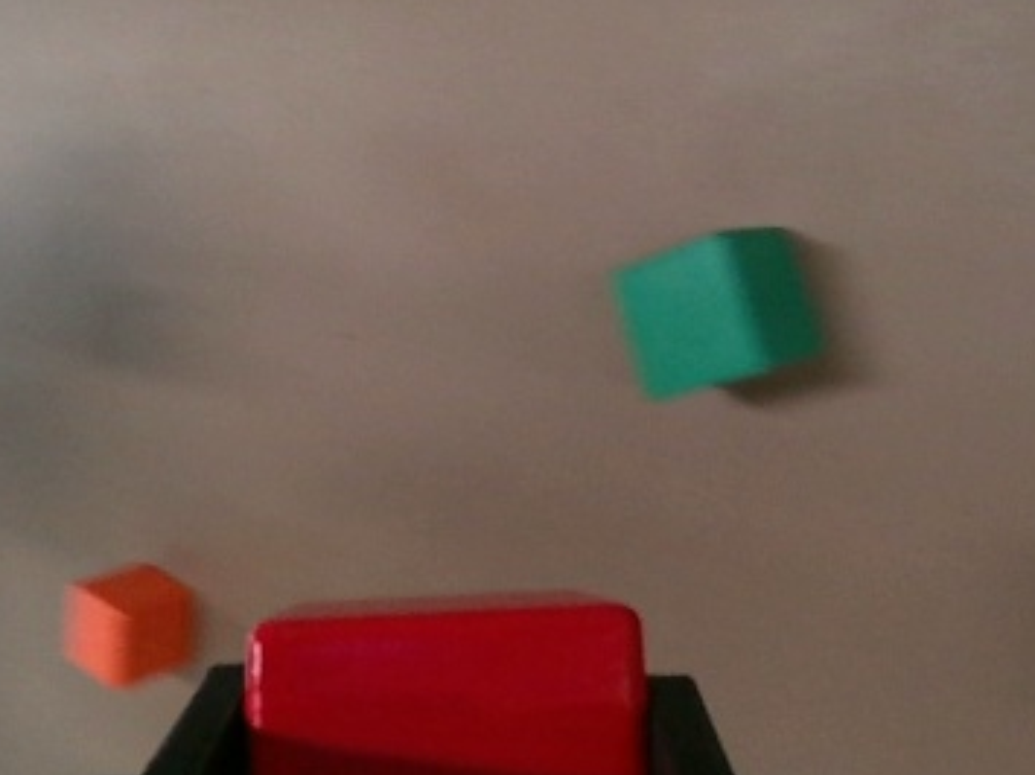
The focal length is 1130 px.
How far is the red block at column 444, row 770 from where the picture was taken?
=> 13.5 cm
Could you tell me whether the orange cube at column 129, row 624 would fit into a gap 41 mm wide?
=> No
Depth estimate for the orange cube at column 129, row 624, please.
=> 62.1 cm
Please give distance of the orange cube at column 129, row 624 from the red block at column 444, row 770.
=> 54.3 cm
